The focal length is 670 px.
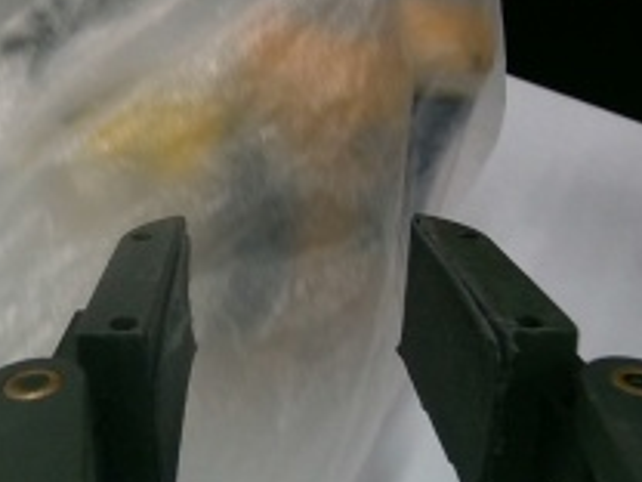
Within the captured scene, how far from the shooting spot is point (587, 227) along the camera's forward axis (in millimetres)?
404

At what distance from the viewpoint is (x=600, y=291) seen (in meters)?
0.358

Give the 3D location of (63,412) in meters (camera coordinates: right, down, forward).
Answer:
(-0.024, 0.016, 0.061)

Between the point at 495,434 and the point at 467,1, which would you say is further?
the point at 467,1

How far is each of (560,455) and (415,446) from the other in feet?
0.611

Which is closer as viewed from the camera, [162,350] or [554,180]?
[162,350]

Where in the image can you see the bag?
(44, 91)

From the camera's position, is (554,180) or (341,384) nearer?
(341,384)

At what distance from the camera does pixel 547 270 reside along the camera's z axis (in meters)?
0.362

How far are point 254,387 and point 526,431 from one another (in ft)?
0.559

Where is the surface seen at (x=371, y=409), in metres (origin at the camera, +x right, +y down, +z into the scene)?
(0.018, 0.064, 0.260)

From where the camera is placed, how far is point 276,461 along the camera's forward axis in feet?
0.757

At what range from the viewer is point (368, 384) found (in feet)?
0.856

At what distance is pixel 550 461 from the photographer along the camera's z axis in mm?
78

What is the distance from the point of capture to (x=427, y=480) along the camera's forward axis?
9.63 inches

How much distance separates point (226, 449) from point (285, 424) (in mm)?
24

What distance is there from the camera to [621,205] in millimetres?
436

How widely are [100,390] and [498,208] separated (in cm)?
35.4
